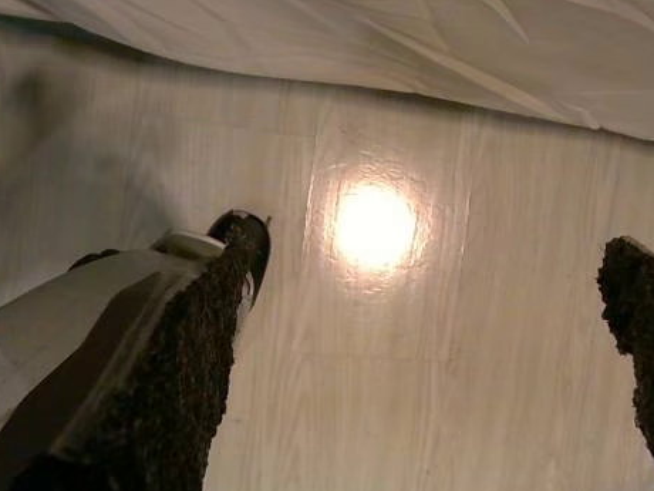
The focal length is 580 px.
Operator: Pixel 484,433 is how far from the camera? Use centimeters. Answer in a sentence.
Robot: Its depth is about 71.0 cm.
Operator: Give the depth of pixel 461,165 relative to the camera. Use centimeters. Tell me briefly.
Robot: Close to 65.7 cm.
Operator: Find the real distance, not the image one, between pixel 415,266 and pixel 461,165. Use centimeters. Tell me briefly.
Robot: Somewhere around 13.1 cm.
